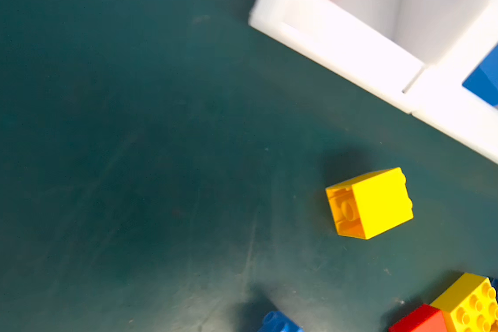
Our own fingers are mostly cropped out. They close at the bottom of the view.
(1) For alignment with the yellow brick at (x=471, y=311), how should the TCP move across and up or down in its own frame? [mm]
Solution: Right: 141 millimetres and down: 103 millimetres.
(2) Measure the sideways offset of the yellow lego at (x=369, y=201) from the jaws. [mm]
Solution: Right: 53 millimetres.
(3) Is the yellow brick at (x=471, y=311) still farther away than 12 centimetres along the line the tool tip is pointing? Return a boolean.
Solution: False
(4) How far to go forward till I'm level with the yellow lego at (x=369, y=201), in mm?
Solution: 88 millimetres.
